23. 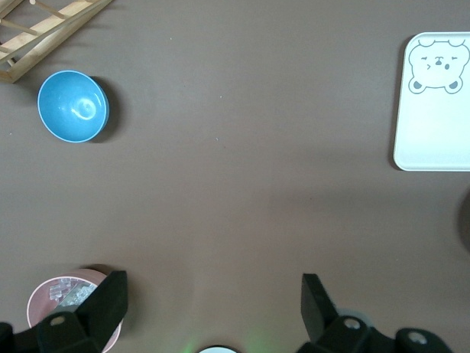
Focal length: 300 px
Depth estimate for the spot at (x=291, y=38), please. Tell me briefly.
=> Maybe 582 millimetres.
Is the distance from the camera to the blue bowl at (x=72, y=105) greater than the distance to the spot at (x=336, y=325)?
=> Yes
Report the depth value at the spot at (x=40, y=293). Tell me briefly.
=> It's about 641 millimetres away.
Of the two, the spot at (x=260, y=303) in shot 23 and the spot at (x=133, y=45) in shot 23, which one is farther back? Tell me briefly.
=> The more distant is the spot at (x=260, y=303) in shot 23.
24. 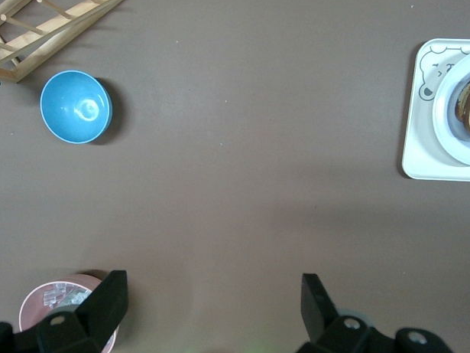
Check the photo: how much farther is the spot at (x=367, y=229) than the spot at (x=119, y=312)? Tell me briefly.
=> Around 483 millimetres deeper.
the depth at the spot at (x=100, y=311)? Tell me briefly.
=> 122 millimetres or so.
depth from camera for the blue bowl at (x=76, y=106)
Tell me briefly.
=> Approximately 592 millimetres.
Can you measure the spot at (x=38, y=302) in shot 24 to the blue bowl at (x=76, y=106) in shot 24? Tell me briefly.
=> About 426 millimetres, straight-line.
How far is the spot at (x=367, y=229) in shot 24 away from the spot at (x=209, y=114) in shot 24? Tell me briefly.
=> Estimated: 410 millimetres.
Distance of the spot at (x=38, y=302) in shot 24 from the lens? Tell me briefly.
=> It's 630 millimetres away.
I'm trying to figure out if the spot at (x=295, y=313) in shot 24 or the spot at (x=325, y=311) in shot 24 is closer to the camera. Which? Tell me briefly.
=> The spot at (x=325, y=311) in shot 24 is closest.
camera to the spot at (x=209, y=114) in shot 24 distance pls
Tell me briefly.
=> About 602 millimetres from the camera.
